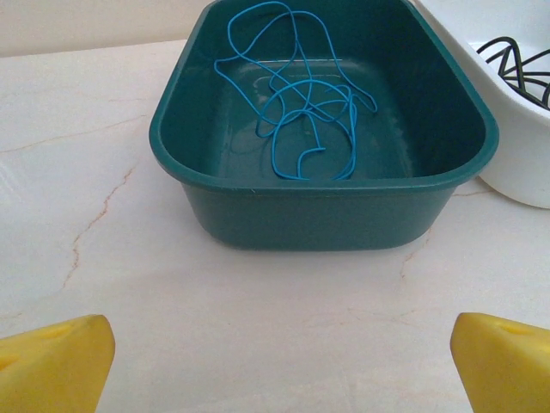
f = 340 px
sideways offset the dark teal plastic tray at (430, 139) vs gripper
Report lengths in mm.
right 93 millimetres
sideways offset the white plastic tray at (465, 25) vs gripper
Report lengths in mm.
right 185 millimetres
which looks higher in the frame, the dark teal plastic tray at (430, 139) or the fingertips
the dark teal plastic tray at (430, 139)
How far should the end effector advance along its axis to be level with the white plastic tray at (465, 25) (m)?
0.309 metres
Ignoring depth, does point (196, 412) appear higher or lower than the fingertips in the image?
lower
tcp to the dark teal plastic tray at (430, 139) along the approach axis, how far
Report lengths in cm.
13.5 centimetres
